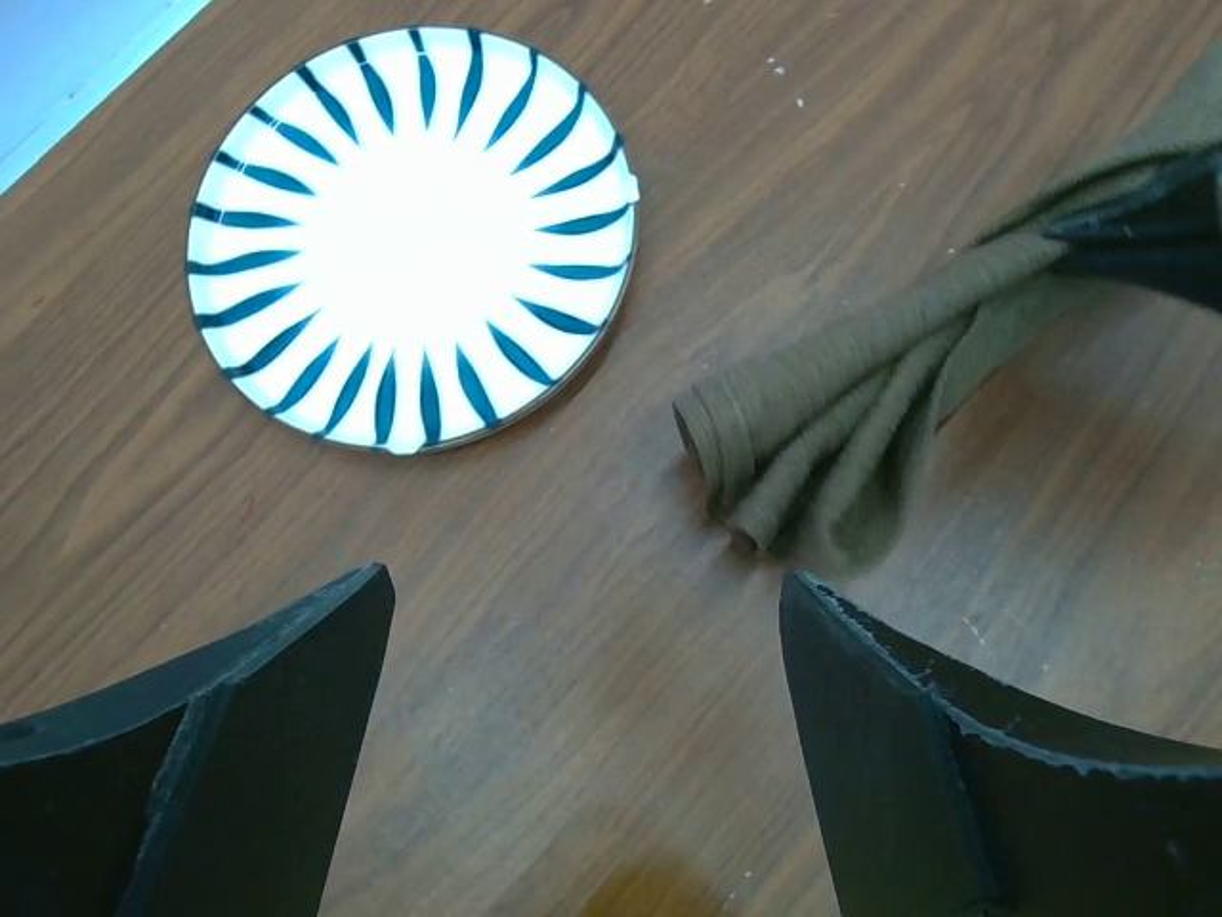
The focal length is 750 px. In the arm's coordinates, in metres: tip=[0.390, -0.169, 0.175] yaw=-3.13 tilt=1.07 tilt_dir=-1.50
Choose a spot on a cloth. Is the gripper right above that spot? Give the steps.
Cloth: at (808, 438)
Spot straight below the gripper: (639, 614)
Offset right in the image ~ 0.064 m
Offset up in the image ~ 0.059 m
Image right, in the arm's axes = (cos(yaw), sin(yaw)) = (cos(-3.13), sin(-3.13)) = (-1.000, -0.012)
Image up, in the arm's axes = (-sin(yaw), cos(yaw)) = (0.012, -1.000)
Move = offset right * image right + offset up * image up = 0.064 * (-1.000, -0.012) + 0.059 * (0.012, -1.000) = (-0.063, -0.060) m
Goal = tip + move = (0.390, -0.169) + (-0.063, -0.060) = (0.327, -0.229) m
Distance to move = sqrt((-0.063)**2 + (-0.060)**2) = 0.087 m
Lined up (within 0.02 m)? 0.087 >= 0.02, so no
